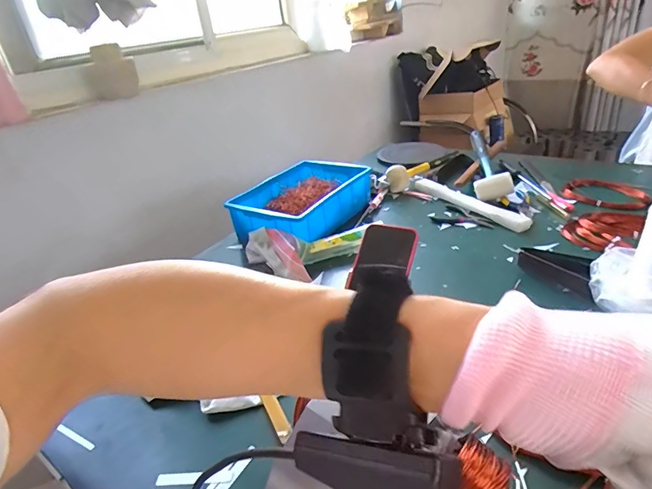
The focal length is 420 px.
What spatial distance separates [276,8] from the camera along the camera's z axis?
1522mm

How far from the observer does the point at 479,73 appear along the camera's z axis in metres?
1.817

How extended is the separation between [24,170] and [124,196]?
0.829 feet

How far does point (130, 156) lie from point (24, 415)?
91.0 centimetres

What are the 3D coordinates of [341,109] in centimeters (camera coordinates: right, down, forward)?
(6.2, -54.7, 171.9)

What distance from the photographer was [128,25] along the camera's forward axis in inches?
40.07

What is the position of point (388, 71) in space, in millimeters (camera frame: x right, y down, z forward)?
(270, -747, 1828)

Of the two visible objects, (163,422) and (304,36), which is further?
(304,36)

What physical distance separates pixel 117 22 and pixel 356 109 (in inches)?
38.90

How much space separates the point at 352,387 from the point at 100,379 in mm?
126

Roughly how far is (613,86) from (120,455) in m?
1.151

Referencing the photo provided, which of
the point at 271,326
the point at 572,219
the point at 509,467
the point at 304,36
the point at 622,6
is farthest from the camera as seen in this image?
the point at 622,6

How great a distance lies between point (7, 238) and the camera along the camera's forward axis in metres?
0.987

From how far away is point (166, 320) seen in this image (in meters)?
0.200

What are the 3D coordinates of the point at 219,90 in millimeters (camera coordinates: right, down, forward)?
(-266, -386, 1062)

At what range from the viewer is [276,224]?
783 mm

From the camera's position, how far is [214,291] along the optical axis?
0.197 metres

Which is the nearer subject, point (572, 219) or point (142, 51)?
point (572, 219)

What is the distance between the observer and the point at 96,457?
46.9 centimetres

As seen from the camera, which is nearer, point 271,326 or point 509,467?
point 271,326

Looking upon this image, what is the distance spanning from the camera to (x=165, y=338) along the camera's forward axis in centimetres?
20.1

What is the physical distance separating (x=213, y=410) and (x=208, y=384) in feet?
1.081

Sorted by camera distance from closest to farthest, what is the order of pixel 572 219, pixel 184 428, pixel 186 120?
pixel 184 428 < pixel 572 219 < pixel 186 120
